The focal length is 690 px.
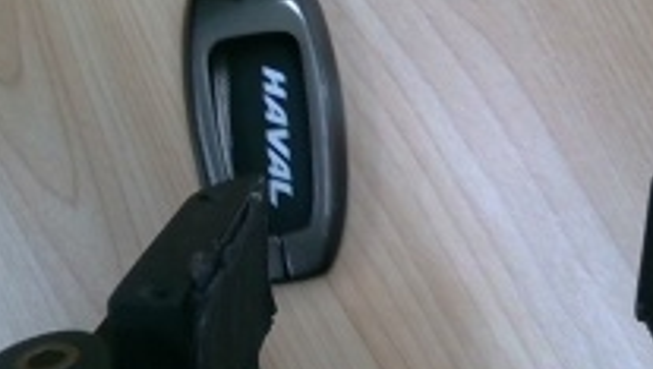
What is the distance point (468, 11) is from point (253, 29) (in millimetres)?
64

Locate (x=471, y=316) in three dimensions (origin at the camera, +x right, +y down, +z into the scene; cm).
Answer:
(4.1, 3.7, 18.8)

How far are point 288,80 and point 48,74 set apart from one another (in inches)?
2.94

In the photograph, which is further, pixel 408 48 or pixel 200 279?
pixel 408 48

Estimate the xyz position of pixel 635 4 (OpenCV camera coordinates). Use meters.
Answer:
(0.092, -0.054, 0.196)

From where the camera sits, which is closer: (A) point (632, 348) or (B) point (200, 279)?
(B) point (200, 279)

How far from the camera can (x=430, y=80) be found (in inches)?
7.80

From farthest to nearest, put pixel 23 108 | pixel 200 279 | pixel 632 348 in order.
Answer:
pixel 23 108 → pixel 632 348 → pixel 200 279

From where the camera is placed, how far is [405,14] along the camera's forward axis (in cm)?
20.2

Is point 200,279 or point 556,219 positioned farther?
point 556,219

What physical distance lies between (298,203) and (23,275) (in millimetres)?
82

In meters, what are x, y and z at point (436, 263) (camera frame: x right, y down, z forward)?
(0.031, 0.022, 0.191)

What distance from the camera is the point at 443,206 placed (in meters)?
0.193

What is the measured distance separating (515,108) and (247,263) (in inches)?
5.07

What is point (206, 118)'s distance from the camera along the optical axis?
188 millimetres

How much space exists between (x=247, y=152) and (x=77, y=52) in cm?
6.4

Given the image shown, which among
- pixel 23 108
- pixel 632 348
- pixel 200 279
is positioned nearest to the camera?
pixel 200 279

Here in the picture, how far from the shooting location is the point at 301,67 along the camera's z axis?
184mm

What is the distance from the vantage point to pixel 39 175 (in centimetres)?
20.5

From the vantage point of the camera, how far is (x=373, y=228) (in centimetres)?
19.4

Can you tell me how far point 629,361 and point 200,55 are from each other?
144 millimetres

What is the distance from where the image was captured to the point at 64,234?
0.202 m

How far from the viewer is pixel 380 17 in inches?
7.96
